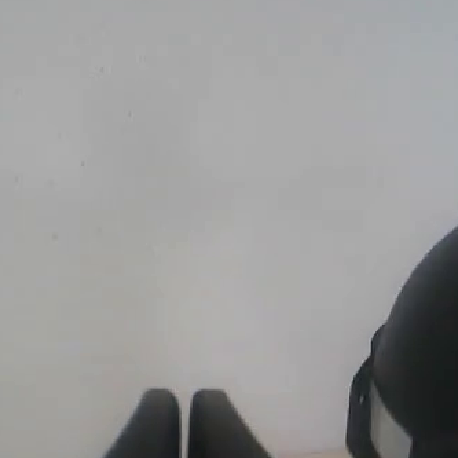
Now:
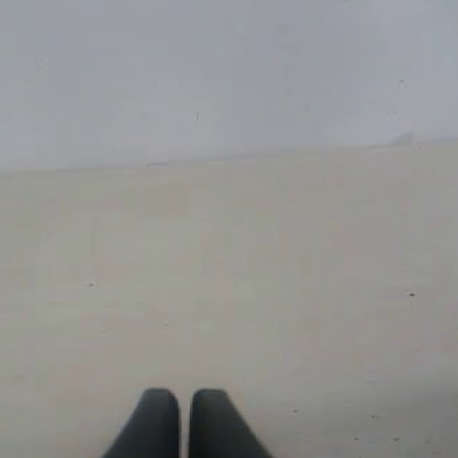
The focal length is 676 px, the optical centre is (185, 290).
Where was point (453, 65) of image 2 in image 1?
[303, 410]
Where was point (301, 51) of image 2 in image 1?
hidden
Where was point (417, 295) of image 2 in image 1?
out of view
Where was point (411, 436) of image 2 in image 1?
out of view
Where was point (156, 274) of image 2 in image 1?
out of view
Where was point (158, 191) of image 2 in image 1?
out of view
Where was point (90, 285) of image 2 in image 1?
out of view
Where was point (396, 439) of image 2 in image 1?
out of view
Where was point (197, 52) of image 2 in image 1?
[73, 418]
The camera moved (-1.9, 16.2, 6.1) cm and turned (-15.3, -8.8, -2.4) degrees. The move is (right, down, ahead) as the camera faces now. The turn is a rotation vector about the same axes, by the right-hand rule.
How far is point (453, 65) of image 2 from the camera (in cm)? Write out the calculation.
In image 1: (303, 410)
Lens distortion: small
Without the rotation = (303, 410) rotated by (15.3, 8.8, 2.4) degrees = (411, 236)
Parallax in y = 236 − 65 = 171 px
Pixels from centre = 236 − 290 = -54 px
Depth = (focal length × move down − pixels from centre × move ahead) ÷ parallax = (676 × 16.2 − (-54) × 6.1) ÷ 171 = (10951.2 − (-329.4)) ÷ 171 = 11280.6 ÷ 171 = 66.0 cm
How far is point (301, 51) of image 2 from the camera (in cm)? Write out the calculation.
In image 1: hidden, so can't triangulate
Depth by eye ≈ 64.6 cm
